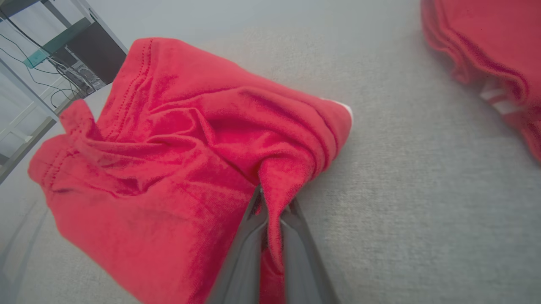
Quick one: depth of the spot at pixel column 412, row 93? I need it in centimetres. Tell me briefly.

Estimated at 12.9 centimetres.

Quick one: depth of the spot at pixel column 299, row 131? I need it in centimetres. Tell me briefly.

Estimated at 9.7 centimetres.

Quick one: depth of the spot at pixel column 417, row 182? I need it in centimetres. Tell me briefly.

Estimated at 10.3 centimetres.

Quick one: depth of the spot at pixel column 301, row 74? I need it in centimetres. Tell me briefly.

Estimated at 18.7 centimetres.

Quick one: depth of the spot at pixel column 497, row 272? I need it in centimetres. Tell me briefly.

Estimated at 7.7 centimetres.

Quick one: depth of the spot at pixel column 275, row 112? I need it in centimetres. Tell me briefly.

Estimated at 10.1 centimetres.

what is distance of the spot at pixel column 415, row 136 to the camera
I need it in centimetres. Tell me briefly.

I'd estimate 11.4 centimetres.

